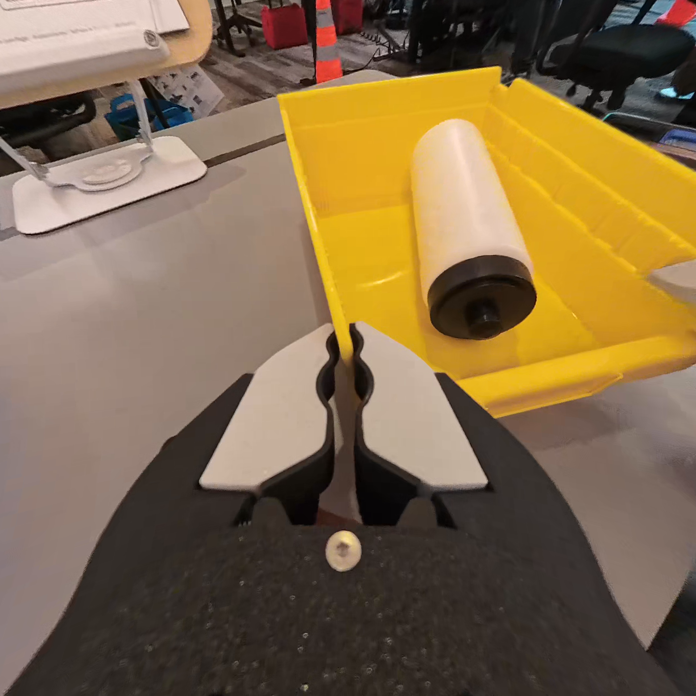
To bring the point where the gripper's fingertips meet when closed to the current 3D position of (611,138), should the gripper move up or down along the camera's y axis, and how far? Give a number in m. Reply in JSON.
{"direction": "up", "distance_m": 0.126}

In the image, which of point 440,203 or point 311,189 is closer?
point 440,203

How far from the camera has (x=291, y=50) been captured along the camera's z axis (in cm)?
322.5

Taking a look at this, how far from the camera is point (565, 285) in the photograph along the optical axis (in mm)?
233

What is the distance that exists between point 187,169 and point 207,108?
2.025 m

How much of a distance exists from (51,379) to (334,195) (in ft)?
0.972

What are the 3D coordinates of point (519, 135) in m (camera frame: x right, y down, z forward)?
(0.149, -0.185, 0.254)

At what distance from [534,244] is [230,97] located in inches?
126.87

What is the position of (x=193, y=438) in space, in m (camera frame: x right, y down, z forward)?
(-0.039, 0.023, 0.073)

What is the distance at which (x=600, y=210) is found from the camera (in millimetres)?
202

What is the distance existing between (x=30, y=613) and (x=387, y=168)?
410 millimetres

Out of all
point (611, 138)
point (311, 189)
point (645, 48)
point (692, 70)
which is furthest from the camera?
point (692, 70)

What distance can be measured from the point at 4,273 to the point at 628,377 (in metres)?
0.528

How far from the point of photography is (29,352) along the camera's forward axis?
24.1cm

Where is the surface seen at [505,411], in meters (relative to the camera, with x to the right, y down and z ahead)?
(0.085, 0.035, 0.159)

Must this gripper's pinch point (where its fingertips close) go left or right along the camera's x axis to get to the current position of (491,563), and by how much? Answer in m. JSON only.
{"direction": "right", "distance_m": 0.025}

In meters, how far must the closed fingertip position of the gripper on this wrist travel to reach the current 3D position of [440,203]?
0.140

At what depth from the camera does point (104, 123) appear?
215.5 centimetres

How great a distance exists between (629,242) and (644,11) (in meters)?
2.317

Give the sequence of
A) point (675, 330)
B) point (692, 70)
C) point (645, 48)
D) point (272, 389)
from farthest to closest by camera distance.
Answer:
point (692, 70) → point (645, 48) → point (675, 330) → point (272, 389)

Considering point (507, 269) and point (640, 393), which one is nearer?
point (507, 269)

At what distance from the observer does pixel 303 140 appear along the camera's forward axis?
0.272 m

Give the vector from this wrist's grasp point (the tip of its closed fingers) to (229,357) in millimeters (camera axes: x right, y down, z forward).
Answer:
(-92, 17, 87)

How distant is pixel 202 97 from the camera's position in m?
1.791

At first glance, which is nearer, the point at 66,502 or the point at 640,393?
the point at 66,502

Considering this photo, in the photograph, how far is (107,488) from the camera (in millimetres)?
179

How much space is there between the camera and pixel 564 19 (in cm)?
129.9
